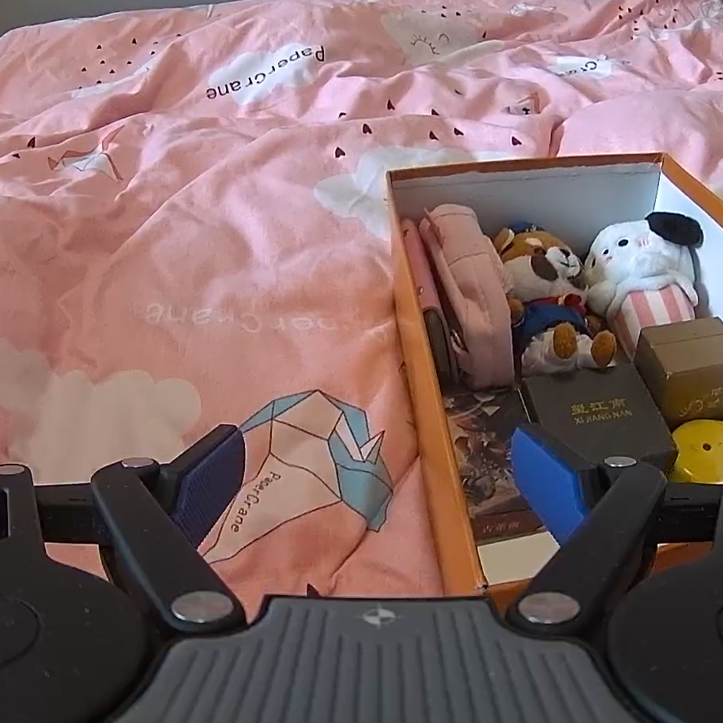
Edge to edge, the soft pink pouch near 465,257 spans 3.4 centimetres.
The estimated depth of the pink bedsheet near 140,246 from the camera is 45.3 centimetres.
